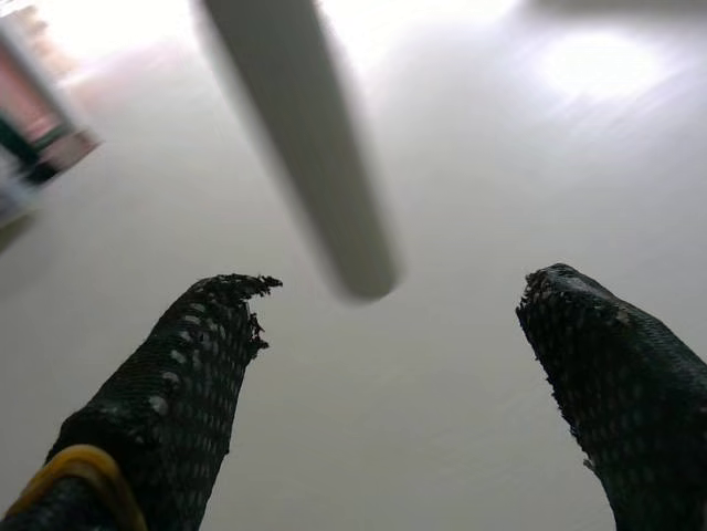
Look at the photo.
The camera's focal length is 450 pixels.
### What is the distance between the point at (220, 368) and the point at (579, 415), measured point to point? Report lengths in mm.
64 millimetres

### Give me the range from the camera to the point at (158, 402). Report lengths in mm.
60 millimetres

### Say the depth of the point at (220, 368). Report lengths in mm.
77 millimetres

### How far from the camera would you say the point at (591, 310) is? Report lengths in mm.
77 millimetres

